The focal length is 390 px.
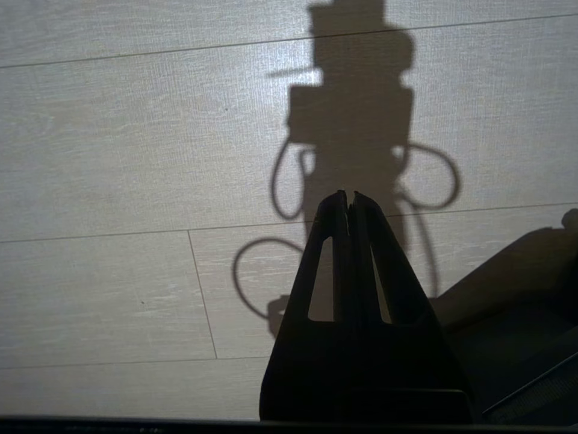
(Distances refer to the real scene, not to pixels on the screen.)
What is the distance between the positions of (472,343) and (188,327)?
0.356 m

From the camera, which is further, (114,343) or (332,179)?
(114,343)

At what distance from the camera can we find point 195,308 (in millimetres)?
513

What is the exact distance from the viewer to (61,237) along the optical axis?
49.2cm

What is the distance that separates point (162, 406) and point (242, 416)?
0.118 meters

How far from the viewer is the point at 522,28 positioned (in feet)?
1.201

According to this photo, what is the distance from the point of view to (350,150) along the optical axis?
0.423 metres

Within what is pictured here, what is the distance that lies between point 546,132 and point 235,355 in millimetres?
465

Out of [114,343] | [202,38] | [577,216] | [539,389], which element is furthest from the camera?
[114,343]

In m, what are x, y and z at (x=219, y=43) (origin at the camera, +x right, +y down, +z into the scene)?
(-0.069, -0.172, 0.397)

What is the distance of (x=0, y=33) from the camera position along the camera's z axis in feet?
1.356

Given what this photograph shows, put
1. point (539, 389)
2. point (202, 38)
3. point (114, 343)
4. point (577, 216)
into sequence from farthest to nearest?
1. point (114, 343)
2. point (577, 216)
3. point (202, 38)
4. point (539, 389)

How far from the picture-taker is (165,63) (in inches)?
16.07

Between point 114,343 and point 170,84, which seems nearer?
point 170,84

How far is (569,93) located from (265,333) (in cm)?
44.4

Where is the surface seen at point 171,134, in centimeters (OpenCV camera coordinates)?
(-12.6, -8.9, 43.3)

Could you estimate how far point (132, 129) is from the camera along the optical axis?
435mm

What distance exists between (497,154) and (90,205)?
0.465m

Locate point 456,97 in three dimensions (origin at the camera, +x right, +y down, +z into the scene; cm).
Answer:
(17.3, -12.3, 39.5)

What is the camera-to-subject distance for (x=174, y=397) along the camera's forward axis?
1.887 ft

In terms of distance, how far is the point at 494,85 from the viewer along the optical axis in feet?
1.270

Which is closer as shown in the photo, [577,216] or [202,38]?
[202,38]

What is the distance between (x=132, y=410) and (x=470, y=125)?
23.75 inches
